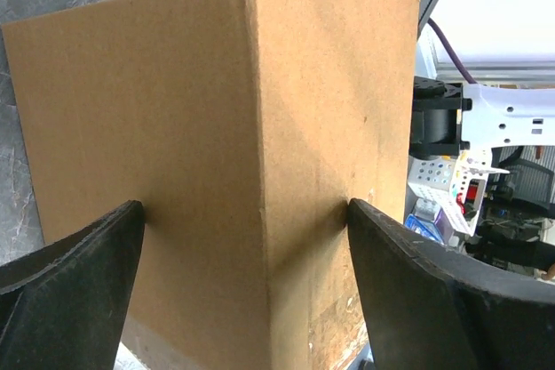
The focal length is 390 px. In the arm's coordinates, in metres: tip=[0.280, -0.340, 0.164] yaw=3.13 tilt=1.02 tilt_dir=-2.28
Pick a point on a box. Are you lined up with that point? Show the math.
Box: at (214, 92)
Where the gripper would land if lowered straight down: (242, 205)
Gap right in the picture ≈ -0.032 m
Gap up in the picture ≈ 0.044 m
Picture right, in the arm's axes = (cos(yaw), sin(yaw)) = (cos(3.13), sin(3.13)) = (-1.000, 0.012)
Picture up, in the arm's axes = (-sin(yaw), cos(yaw)) = (-0.012, -1.000)
Move = gap right × picture right + gap up × picture up = -0.032 × (-1.000, 0.012) + 0.044 × (-0.012, -1.000) = (0.031, -0.044) m
New position = tip + move = (0.280, -0.340) + (0.031, -0.044) = (0.311, -0.384) m
Distance to move = √(0.031² + (-0.044)²) = 0.054 m
Lined up (within 0.02 m)? 0.054 ≥ 0.02, so no
